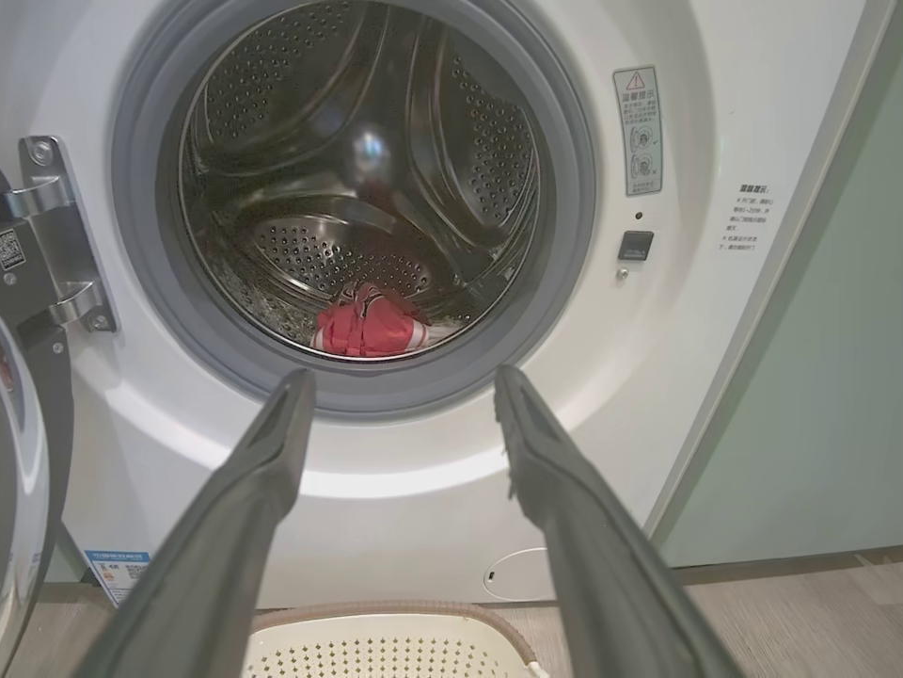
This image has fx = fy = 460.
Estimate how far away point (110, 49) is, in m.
0.258
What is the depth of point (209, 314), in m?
0.369
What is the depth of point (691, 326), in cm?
35.9
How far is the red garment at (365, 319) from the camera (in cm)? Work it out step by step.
True size: about 11.4 cm
Edges: (317, 319), (417, 319)
Size in pixels = 417 - 317 = 100 px
Depth = focal length * true size / size in pixels = 460 * 11.4 / 100 = 52.4 cm
